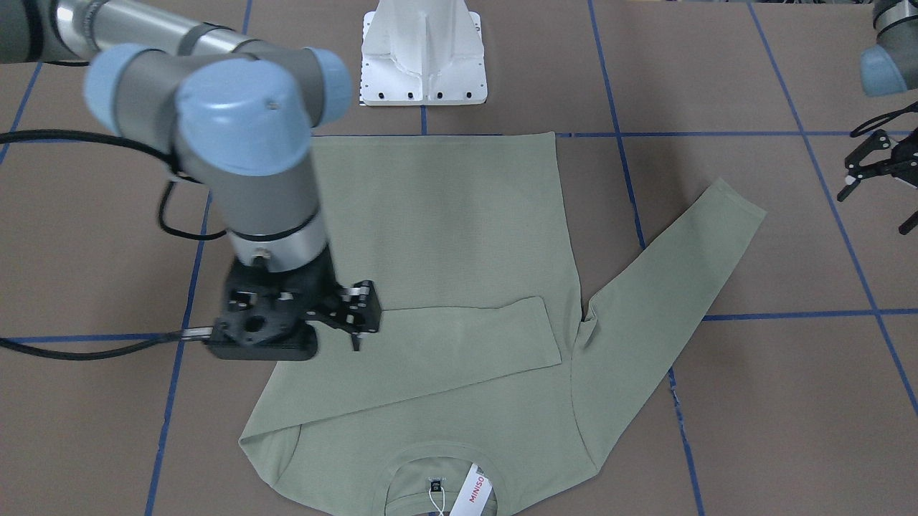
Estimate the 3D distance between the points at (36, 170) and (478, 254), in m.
0.837
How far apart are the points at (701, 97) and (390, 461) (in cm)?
96.7
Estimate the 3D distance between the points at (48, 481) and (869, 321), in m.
1.346
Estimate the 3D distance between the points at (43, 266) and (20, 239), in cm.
7.2
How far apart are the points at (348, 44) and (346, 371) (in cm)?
72.5
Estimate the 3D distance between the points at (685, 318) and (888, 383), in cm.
34.1
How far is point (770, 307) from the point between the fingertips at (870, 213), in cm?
21.9
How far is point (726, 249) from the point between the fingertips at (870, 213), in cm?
22.3
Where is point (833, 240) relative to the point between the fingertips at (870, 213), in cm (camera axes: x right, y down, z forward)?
10.1, 3.0, 20.6
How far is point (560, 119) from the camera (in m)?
1.030
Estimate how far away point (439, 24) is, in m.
0.941
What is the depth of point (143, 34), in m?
0.514
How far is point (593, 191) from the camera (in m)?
0.964
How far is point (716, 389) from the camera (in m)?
0.812
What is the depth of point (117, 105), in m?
0.354
